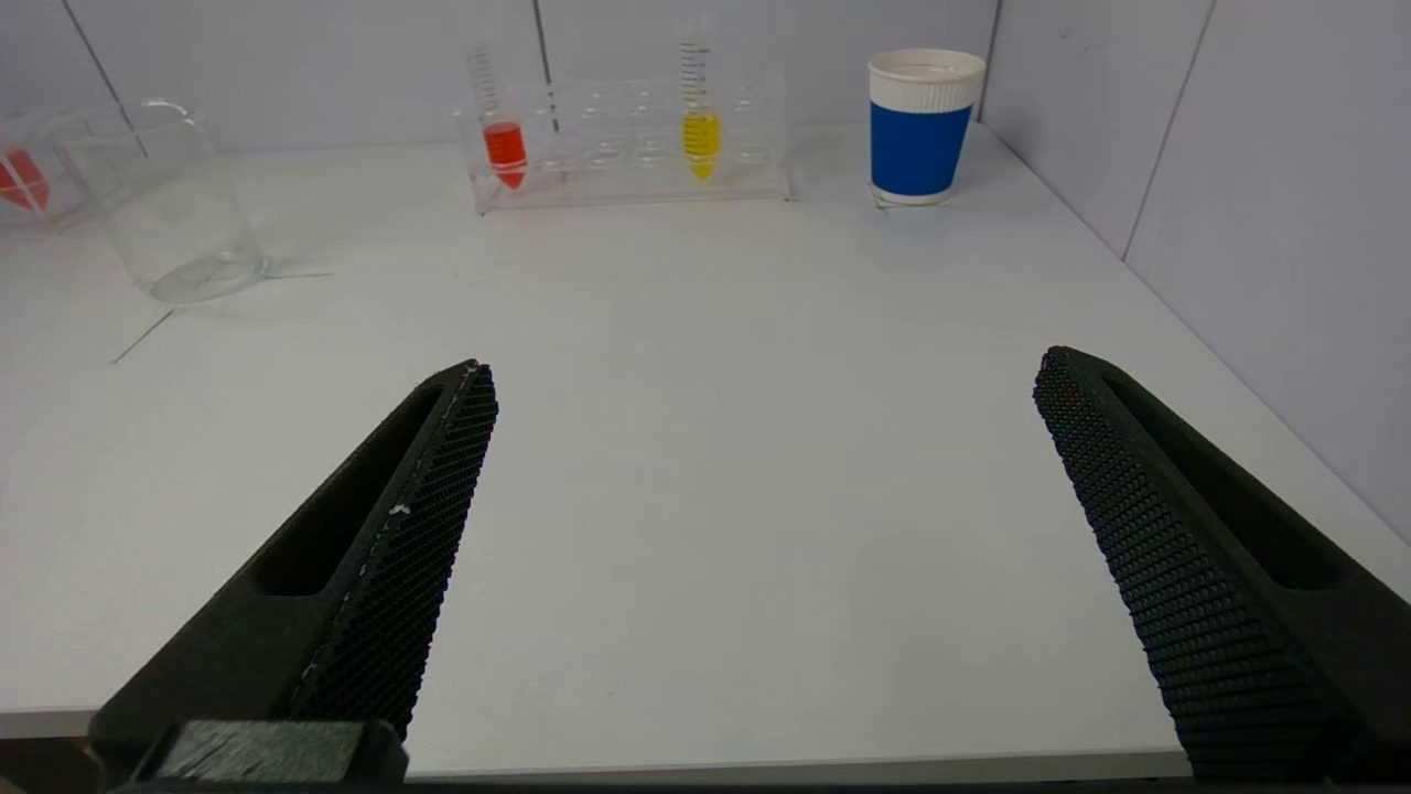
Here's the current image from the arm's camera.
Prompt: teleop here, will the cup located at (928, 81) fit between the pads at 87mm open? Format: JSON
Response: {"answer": true}

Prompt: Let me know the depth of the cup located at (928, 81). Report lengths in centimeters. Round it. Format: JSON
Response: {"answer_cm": 46}

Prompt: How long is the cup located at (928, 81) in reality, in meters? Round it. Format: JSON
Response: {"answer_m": 0.11}

